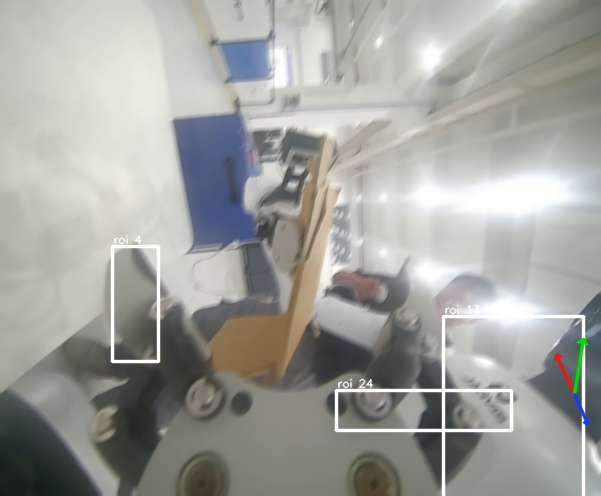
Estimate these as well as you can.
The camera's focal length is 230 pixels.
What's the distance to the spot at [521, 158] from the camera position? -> 11.6 ft
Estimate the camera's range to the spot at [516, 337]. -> 11.4 ft
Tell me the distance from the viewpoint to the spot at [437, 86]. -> 15.0 ft
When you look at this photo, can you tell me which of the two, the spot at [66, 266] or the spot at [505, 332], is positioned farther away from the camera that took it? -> the spot at [505, 332]
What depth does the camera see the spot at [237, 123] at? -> 2.3 ft
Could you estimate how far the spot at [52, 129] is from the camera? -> 0.8 ft
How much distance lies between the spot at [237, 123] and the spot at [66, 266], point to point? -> 2.0 ft
